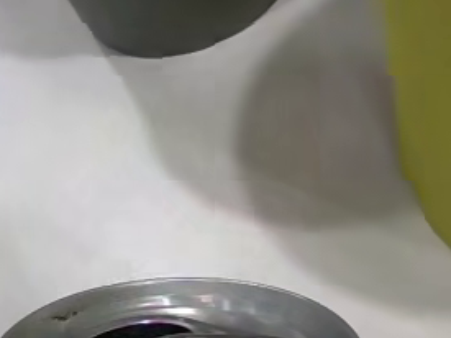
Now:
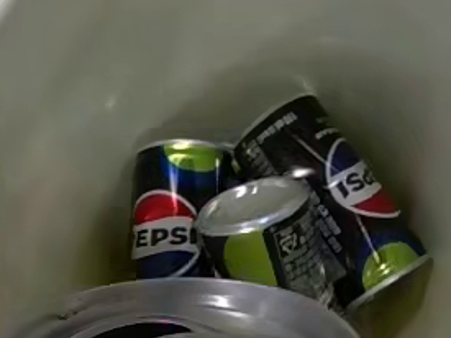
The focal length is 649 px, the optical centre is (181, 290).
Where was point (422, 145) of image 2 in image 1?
out of view
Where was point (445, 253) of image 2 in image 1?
out of view
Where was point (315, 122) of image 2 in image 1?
out of view
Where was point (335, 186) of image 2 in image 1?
out of view
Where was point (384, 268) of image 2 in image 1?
out of view
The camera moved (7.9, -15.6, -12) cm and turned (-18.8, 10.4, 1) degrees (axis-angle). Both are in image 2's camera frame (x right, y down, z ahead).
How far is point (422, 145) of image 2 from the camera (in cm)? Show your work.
Same point in image 1: out of view, so can't triangulate
Estimated depth ≈ 29.2 cm
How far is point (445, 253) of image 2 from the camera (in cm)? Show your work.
Same point in image 1: out of view, so can't triangulate
Estimated depth ≈ 29.8 cm
